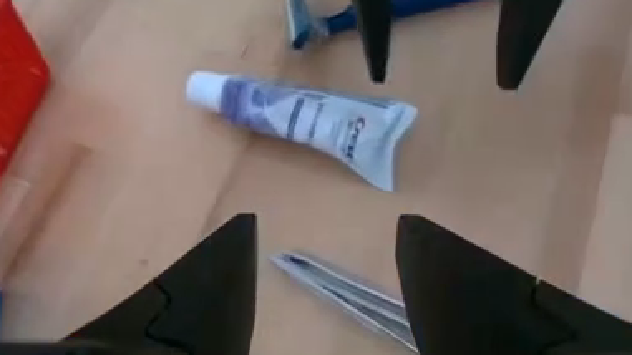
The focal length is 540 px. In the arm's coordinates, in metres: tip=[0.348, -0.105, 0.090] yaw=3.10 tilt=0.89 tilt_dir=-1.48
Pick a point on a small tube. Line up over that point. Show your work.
Small tube: pixel (352, 126)
Where the gripper would land: (355, 333)
Error right in the image ≈ 0.005 m
Error up in the image ≈ 0.071 m
Image right, in the arm's axes = (cos(yaw), sin(yaw)) = (cos(3.10), sin(3.10)) = (-0.999, 0.042)
Image up, in the arm's axes = (-sin(yaw), cos(yaw)) = (-0.042, -0.999)
Move = error right × image right + error up × image up = 0.005 × (-0.999, 0.042) + 0.071 × (-0.042, -0.999) = (-0.008, -0.071) m
Goal = tip + move = (0.348, -0.105) + (-0.008, -0.071) = (0.340, -0.176) m
Length of the move = √((-0.008)² + (-0.071)²) = 0.071 m
Lined up already (within 0.02 m)? 0.071 ≥ 0.02, so no
